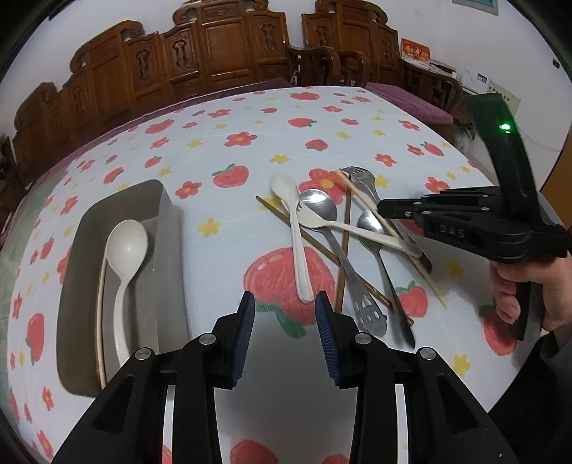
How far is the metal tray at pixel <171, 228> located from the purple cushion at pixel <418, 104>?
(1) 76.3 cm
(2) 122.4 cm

2

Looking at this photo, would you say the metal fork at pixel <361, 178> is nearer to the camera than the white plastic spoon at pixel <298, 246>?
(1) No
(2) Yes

1

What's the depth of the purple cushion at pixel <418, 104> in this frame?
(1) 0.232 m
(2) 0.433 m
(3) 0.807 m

3

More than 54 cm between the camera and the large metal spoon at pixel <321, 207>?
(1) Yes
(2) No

2

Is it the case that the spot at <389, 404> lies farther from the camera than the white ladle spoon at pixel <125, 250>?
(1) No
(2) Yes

1

